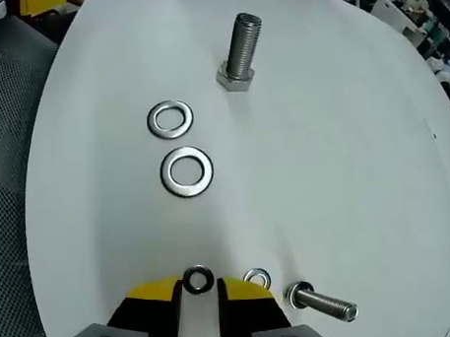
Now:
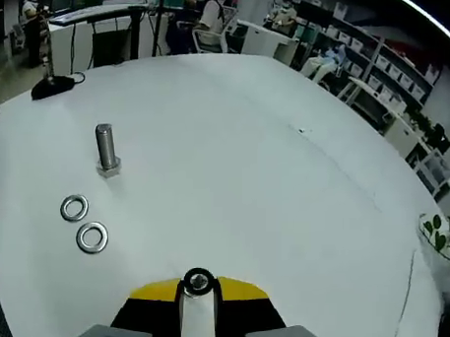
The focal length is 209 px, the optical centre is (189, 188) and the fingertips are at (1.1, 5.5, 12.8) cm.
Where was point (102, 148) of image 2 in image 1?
[237, 47]
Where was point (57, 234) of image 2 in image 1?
[135, 149]
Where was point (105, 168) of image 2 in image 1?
[231, 78]
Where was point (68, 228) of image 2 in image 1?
[153, 146]
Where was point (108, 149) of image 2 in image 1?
[246, 51]
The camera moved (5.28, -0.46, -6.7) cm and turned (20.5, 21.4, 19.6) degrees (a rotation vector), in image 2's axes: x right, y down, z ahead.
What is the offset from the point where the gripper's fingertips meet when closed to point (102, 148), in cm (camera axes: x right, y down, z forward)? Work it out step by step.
Same point in image 1: (237, 47)
Lens distortion: too large to triangulate
Estimated depth ≈ 21.9 cm
Right of the camera ≈ -9.9 cm
Down from the camera ≈ -4.5 cm
From the fingertips = (right, down, depth) - fingertips = (-9.9, -4.5, 21.9) - (1.1, 5.5, 12.8) = (-11.0, -10.0, 9.1) cm
Between the fingers? no
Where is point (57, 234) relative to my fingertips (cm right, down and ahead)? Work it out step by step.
Same point in image 1: (135, 149)
Lens distortion: too large to triangulate
Estimated depth ≈ 19.1 cm
Right of the camera ≈ -14.5 cm
Down from the camera ≈ 5.0 cm
From the fingertips = (right, down, depth) - fingertips = (-14.5, 5.0, 19.1) - (1.1, 5.5, 12.8) = (-15.6, -0.5, 6.3) cm
Between the fingers? no
